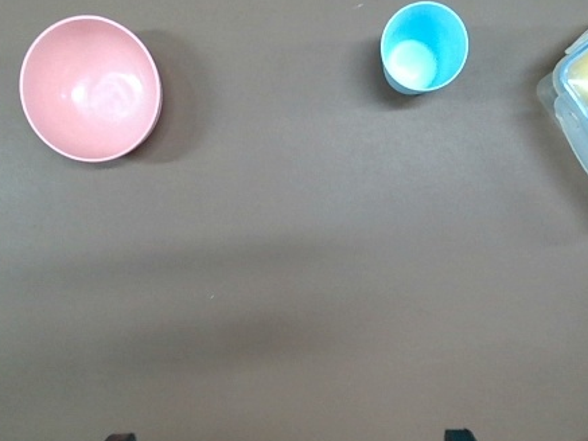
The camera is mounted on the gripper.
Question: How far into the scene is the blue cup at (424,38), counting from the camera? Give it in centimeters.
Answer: around 51.3 cm

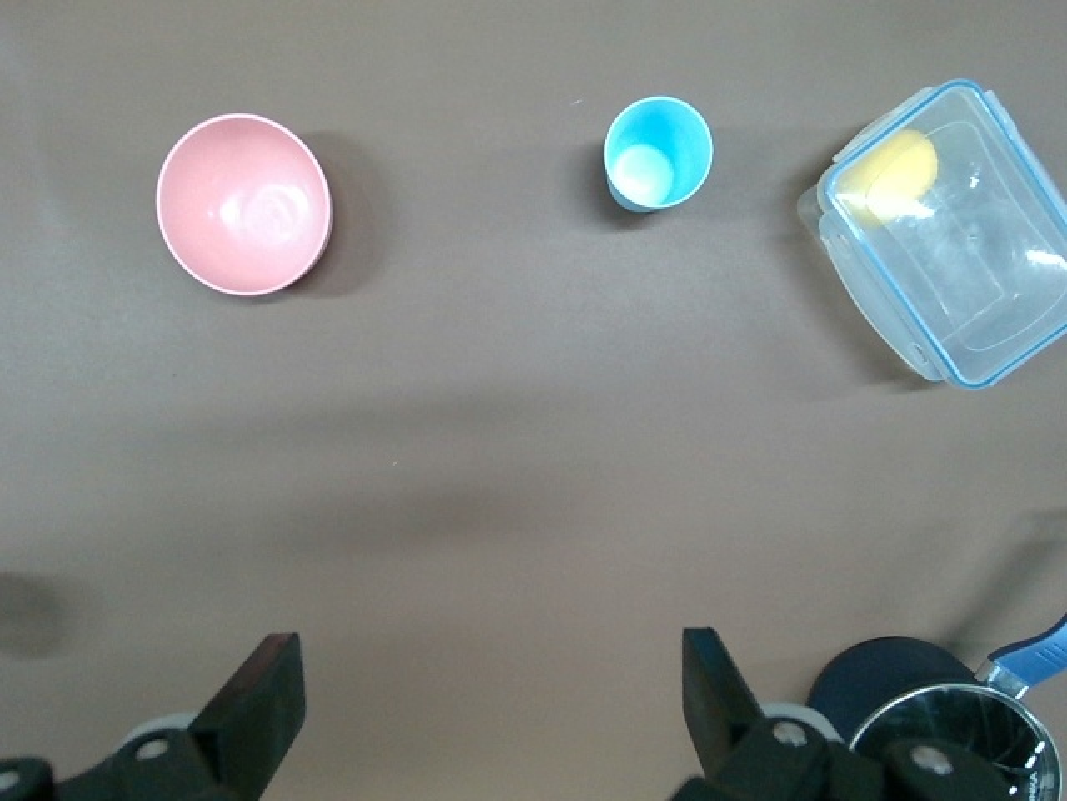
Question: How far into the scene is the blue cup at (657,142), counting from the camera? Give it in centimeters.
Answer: around 51.3 cm

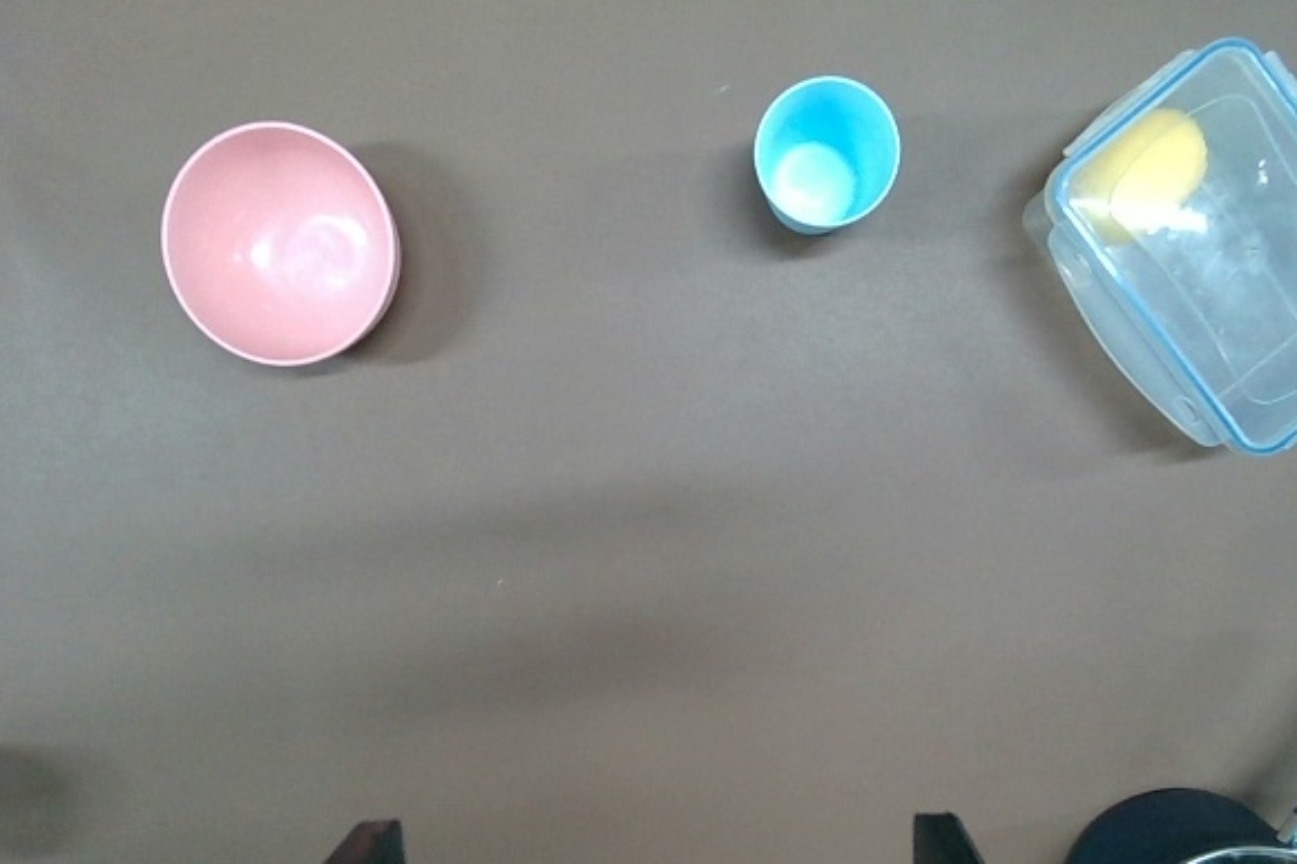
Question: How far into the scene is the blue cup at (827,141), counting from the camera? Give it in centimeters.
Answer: around 51.5 cm

